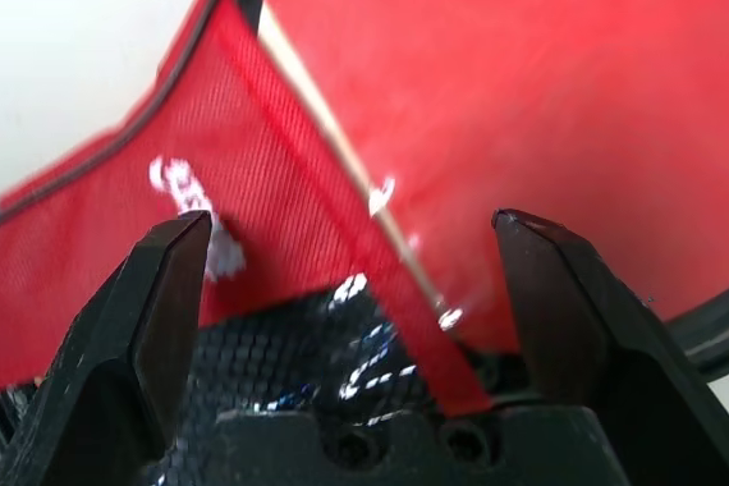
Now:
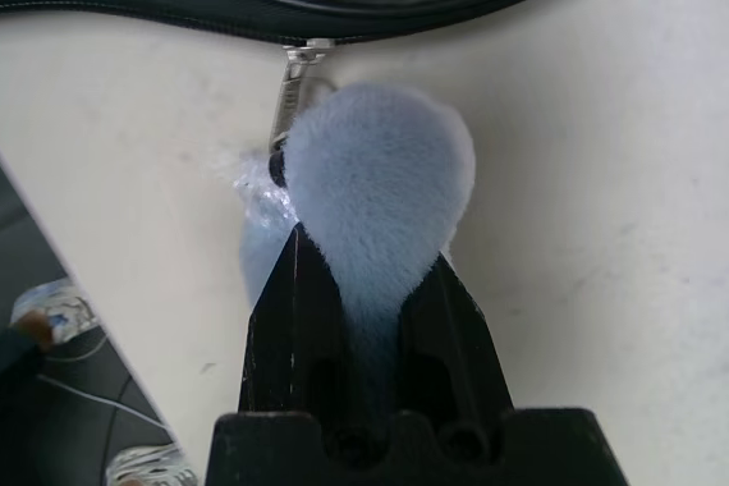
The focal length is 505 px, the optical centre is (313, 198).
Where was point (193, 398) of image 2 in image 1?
out of view
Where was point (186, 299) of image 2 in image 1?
out of view
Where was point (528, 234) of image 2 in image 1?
out of view
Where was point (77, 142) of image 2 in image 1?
out of view
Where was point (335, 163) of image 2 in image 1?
out of view
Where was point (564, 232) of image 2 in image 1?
out of view
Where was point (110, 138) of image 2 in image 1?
out of view
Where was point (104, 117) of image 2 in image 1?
out of view
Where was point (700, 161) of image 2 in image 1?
out of view
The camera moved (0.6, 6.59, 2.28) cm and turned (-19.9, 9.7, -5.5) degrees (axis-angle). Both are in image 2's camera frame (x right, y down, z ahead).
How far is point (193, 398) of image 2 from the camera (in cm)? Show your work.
Match in image 1: out of view, so can't triangulate
Depth: about 17.1 cm
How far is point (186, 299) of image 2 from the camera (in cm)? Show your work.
Match in image 1: out of view, so can't triangulate
Depth: about 16.1 cm
